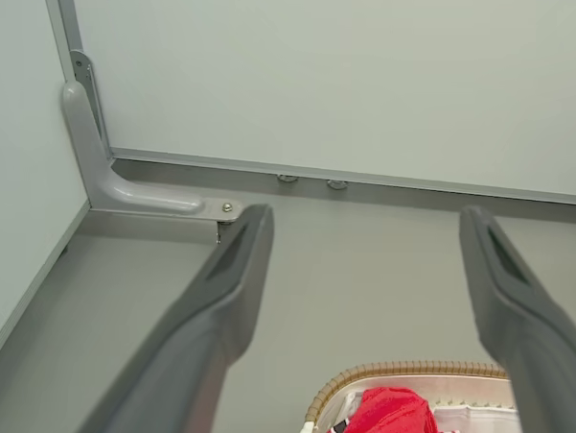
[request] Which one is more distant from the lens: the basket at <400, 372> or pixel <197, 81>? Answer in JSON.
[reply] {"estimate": "pixel <197, 81>"}
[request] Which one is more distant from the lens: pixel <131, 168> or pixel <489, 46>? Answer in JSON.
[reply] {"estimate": "pixel <131, 168>"}
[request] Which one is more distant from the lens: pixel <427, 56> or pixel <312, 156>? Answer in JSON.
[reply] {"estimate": "pixel <312, 156>"}
